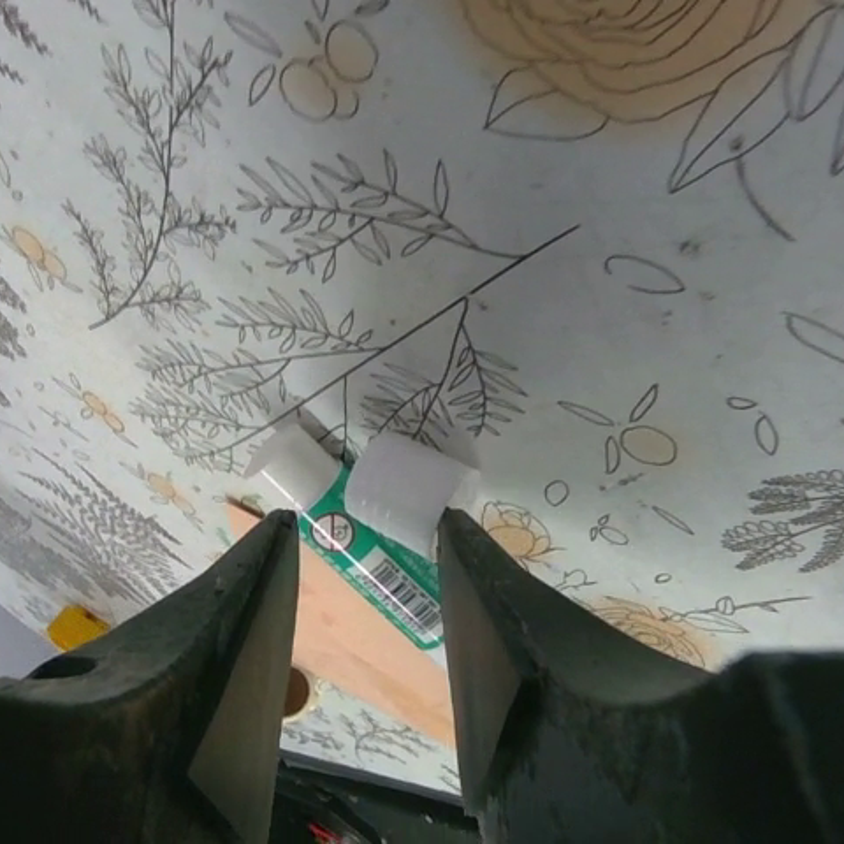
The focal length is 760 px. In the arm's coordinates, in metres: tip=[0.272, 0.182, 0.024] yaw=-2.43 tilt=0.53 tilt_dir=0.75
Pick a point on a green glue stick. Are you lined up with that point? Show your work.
Green glue stick: at (392, 575)
Spot straight below the gripper: (400, 476)
Gap right in the picture ≈ 0.003 m
Gap up in the picture ≈ -0.029 m
Picture right, in the arm's axes = (cos(yaw), sin(yaw)) = (cos(-2.43), sin(-2.43)) = (-0.757, -0.653)
Picture up, in the arm's axes = (-sin(yaw), cos(yaw)) = (0.653, -0.757)
Move = gap right × picture right + gap up × picture up = 0.003 × (-0.757, -0.653) + (-0.029) × (0.653, -0.757) = (-0.021, 0.020) m
Target = tip + move = (0.272, 0.182) + (-0.021, 0.020) = (0.251, 0.202) m
Length of the move = √((-0.021)² + 0.020²) = 0.029 m
Lined up (within 0.02 m)? 0.029 ≥ 0.02, so no
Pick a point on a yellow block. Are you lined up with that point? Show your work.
Yellow block: at (76, 616)
Spot straight below the gripper: (400, 476)
Gap right in the picture ≈ -0.223 m
Gap up in the picture ≈ -0.312 m
Picture right, in the arm's axes = (cos(yaw), sin(yaw)) = (cos(-2.43), sin(-2.43)) = (-0.757, -0.653)
Picture up, in the arm's axes = (-sin(yaw), cos(yaw)) = (0.653, -0.757)
Move = gap right × picture right + gap up × picture up = -0.223 × (-0.757, -0.653) + (-0.312) × (0.653, -0.757) = (-0.035, 0.382) m
Target = tip + move = (0.272, 0.182) + (-0.035, 0.382) = (0.237, 0.564) m
Length of the move = √((-0.035)² + 0.382²) = 0.384 m
Lined up (within 0.02 m)? 0.384 ≥ 0.02, so no
